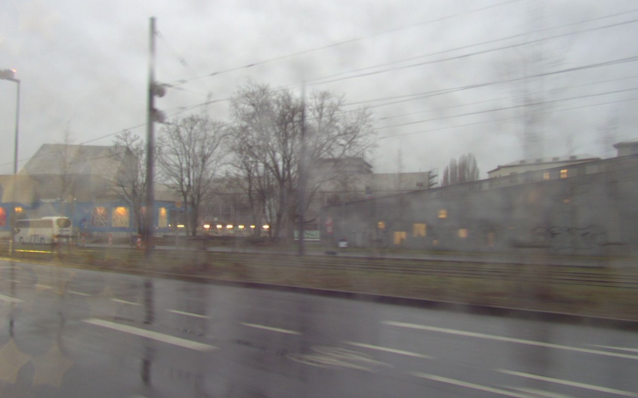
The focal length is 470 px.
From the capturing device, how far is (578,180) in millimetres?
36641

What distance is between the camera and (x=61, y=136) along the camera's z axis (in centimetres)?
2118

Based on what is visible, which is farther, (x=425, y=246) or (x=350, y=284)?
(x=425, y=246)

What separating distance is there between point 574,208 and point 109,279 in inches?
1334

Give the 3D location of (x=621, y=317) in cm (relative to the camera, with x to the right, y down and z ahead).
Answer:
(470, 181, 771)

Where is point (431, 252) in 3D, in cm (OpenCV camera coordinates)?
(1018, 472, 4374)

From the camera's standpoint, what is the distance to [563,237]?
3702 centimetres

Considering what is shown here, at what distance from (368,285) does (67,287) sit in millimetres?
14829

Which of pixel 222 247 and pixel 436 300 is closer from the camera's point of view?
pixel 436 300

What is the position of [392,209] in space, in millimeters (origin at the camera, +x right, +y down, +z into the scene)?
(7068, 987, 46744)

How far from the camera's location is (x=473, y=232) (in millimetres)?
41513

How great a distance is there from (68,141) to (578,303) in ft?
68.3

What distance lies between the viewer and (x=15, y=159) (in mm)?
22931

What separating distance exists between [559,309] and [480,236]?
3370 centimetres

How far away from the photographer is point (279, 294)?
1087 centimetres

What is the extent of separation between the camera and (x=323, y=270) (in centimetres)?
1790

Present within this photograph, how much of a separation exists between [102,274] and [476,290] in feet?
39.0

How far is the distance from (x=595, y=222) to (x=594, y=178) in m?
3.13

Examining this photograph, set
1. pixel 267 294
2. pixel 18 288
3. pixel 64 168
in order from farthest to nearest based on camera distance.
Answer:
pixel 64 168 > pixel 18 288 > pixel 267 294

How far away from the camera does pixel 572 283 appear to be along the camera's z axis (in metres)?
13.6

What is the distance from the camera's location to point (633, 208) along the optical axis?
1353 inches

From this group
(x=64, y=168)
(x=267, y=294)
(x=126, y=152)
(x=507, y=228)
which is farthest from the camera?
(x=126, y=152)

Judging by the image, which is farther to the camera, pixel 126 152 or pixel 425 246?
pixel 126 152
